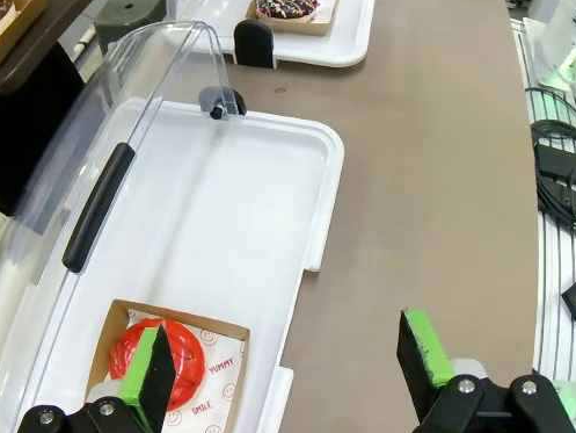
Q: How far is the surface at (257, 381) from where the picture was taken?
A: That's 379 mm.
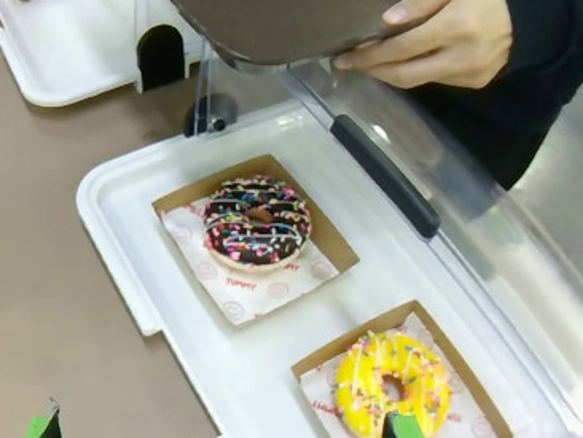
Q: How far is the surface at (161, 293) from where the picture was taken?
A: That's 469 mm.
